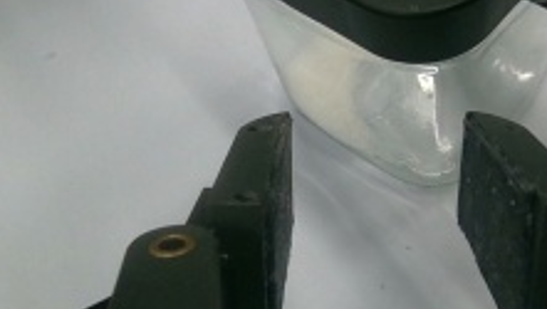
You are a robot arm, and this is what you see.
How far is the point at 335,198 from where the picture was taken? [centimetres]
Estimated at 17.0 cm.
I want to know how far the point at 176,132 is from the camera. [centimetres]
Its depth is about 20.0 cm.
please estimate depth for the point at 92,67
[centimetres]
Maybe 22.8 cm.
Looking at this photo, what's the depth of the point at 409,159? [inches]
The camera is 6.2 in from the point at 409,159.
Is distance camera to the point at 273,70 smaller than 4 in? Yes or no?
no
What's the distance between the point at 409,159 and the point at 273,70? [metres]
I get 0.067 m.
